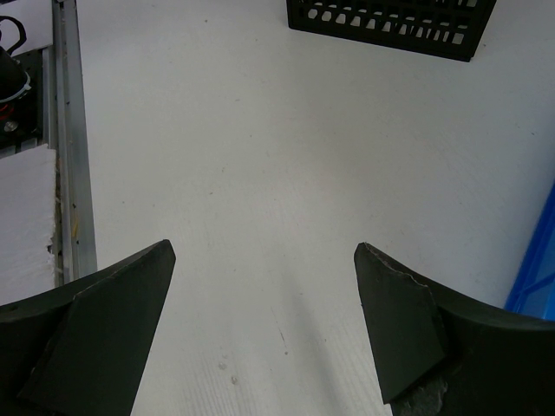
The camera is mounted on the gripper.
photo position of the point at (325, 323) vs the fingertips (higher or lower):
Lower
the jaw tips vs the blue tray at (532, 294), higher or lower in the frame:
Higher
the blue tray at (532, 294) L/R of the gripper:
Right
